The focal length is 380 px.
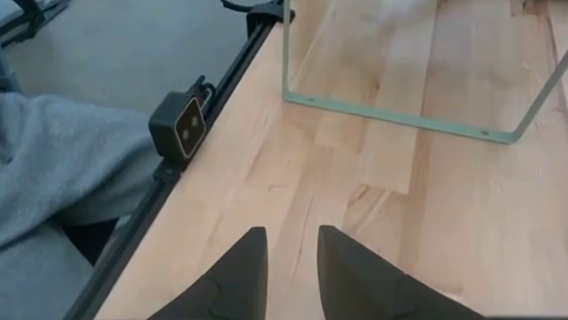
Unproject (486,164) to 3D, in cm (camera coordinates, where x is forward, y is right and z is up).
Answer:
(36.0, 18.3, -0.4)

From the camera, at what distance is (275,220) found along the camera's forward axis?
316 millimetres

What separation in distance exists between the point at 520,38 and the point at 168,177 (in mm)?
456

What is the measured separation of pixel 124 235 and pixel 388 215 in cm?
22.0

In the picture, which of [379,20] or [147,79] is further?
[147,79]

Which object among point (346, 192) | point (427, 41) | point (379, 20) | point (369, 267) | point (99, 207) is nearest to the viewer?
point (369, 267)

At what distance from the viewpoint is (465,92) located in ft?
1.401

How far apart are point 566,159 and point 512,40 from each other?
19.6 cm

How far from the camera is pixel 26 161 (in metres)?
0.553

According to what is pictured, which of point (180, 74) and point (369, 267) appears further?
point (180, 74)

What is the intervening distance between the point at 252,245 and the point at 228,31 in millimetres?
2198

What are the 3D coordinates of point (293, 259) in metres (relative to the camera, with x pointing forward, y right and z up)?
(0.294, 0.007, -0.077)

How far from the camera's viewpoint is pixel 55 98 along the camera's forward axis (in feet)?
2.243

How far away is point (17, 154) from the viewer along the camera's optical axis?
0.554 m

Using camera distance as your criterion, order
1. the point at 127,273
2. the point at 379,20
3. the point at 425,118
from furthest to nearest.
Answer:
the point at 379,20, the point at 425,118, the point at 127,273

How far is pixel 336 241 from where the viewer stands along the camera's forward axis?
9.3 centimetres

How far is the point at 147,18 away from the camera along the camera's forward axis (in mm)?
2260

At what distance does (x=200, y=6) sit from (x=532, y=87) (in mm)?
2220

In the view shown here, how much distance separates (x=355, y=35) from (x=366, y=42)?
0.020 metres

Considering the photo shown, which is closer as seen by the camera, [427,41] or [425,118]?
[425,118]

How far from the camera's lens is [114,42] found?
2084 mm

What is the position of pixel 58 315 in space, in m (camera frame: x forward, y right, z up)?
(0.470, -0.297, -0.205)

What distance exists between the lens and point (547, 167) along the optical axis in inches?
14.06
